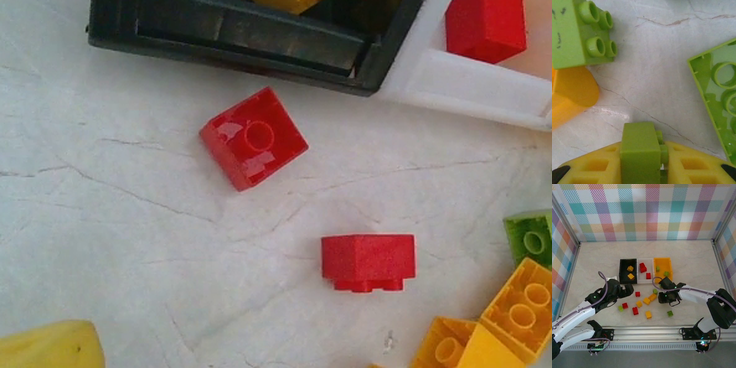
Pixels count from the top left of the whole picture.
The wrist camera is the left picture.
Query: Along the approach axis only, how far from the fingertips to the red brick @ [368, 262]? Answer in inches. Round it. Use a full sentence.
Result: The approach depth from the fingertips to the red brick @ [368, 262] is about 4 in.
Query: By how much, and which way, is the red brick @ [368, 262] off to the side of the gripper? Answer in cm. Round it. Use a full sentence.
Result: The arm's lateral step to align the jaws with the red brick @ [368, 262] is 1 cm to the right.
